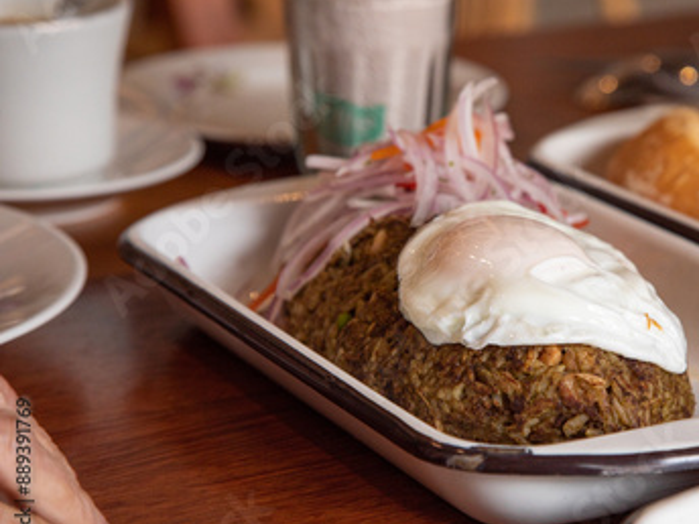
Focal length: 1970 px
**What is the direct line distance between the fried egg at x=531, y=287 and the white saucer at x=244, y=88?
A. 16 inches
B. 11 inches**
A

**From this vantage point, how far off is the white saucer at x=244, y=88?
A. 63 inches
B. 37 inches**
B

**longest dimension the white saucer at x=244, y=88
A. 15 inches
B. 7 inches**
B

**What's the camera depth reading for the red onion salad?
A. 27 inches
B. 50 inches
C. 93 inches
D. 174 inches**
A

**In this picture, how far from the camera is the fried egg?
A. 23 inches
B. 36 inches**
A

